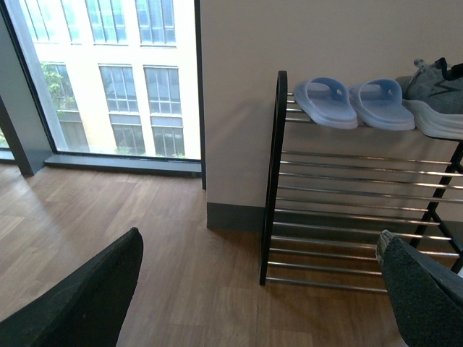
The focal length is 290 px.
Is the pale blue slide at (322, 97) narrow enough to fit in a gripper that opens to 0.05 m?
No
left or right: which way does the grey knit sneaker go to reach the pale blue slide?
Left
